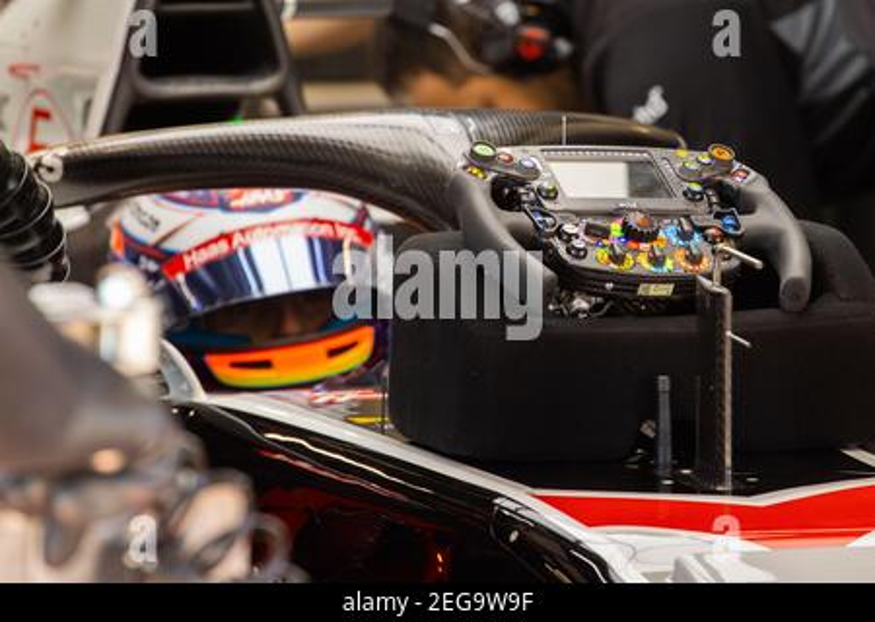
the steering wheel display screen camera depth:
2.07 m
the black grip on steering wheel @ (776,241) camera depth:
2.04 m
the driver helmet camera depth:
2.49 m
